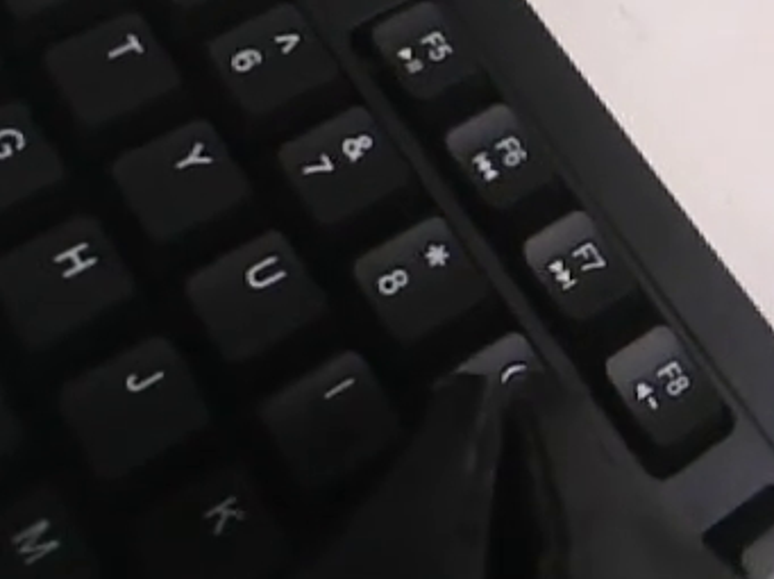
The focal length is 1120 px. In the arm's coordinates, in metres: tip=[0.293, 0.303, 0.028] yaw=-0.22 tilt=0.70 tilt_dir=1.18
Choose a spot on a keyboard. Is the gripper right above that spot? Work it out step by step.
Keyboard: pixel (180, 146)
Spot straight below the gripper: (475, 522)
Error right in the picture: about -0.040 m
Error up in the picture: about 0.047 m
Picture right, in the arm's axes = (cos(yaw), sin(yaw)) = (cos(-0.22), sin(-0.22)) = (0.976, -0.218)
Picture up, in the arm's axes = (-sin(yaw), cos(yaw)) = (0.218, 0.976)
Move = error right * picture right + error up * picture up = -0.040 * (0.976, -0.218) + 0.047 * (0.218, 0.976) = (-0.029, 0.055) m
Goal = tip + move = (0.293, 0.303) + (-0.029, 0.055) = (0.264, 0.358) m
Length of the move = sqrt((-0.029)^2 + 0.055^2) = 0.062 m
Lined up (within 0.02 m)? 0.062 >= 0.02, so no
